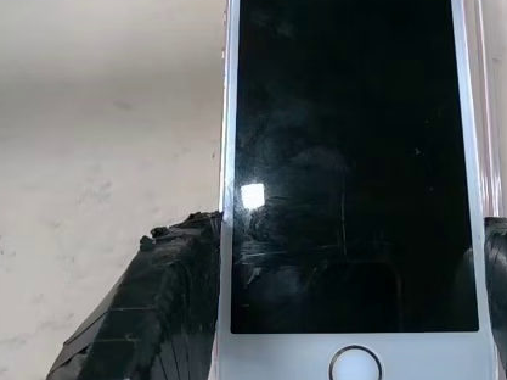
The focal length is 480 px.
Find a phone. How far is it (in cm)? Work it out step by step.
Location: (354, 305)
Edge pixels: (223, 160), (477, 160)
Size in pixels = 477 - 223 = 254 px
Physical size ~ 5.5 cm
Distance from the camera = focal length * physical size / size in pixels = 480 * 5.5 / 254 = 10.4 cm
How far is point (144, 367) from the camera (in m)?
0.06
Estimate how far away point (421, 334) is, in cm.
9.4
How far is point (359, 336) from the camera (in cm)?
9.5
